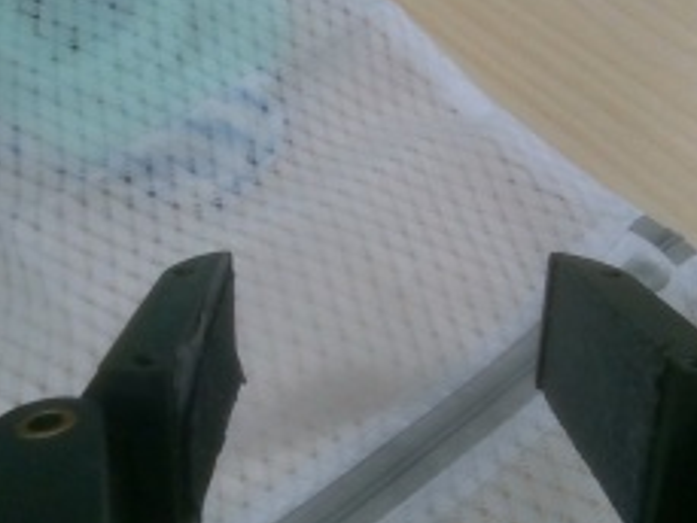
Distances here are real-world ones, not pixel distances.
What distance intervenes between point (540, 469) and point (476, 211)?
7.5 cm

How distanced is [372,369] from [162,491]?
0.106 metres

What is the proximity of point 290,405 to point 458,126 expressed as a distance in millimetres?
103

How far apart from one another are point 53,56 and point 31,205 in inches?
1.92

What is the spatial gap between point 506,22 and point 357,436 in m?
0.154

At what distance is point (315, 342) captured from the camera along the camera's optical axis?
17.8 centimetres

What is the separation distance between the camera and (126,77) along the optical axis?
19.8cm

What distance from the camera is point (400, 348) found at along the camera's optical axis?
0.581ft

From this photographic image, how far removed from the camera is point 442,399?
0.170 metres

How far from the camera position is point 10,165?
0.649 ft

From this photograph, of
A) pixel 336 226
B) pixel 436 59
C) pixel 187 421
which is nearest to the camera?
pixel 187 421

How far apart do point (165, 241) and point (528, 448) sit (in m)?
0.112

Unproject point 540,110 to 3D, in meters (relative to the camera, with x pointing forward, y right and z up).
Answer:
(0.215, 0.062, 0.049)

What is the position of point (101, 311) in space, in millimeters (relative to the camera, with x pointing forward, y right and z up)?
(179, -68, -14)

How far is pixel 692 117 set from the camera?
0.214 metres

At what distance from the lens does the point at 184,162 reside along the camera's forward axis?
0.195m

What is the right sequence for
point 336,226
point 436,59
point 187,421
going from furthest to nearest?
point 436,59 > point 336,226 > point 187,421

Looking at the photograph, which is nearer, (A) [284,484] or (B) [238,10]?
(A) [284,484]

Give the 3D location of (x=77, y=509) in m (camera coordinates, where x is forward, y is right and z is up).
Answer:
(0.056, -0.023, -0.021)

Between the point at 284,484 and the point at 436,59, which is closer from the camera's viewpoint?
the point at 284,484

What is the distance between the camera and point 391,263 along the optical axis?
7.45 inches

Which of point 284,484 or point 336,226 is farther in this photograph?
point 336,226

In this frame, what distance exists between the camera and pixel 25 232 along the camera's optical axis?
0.190m
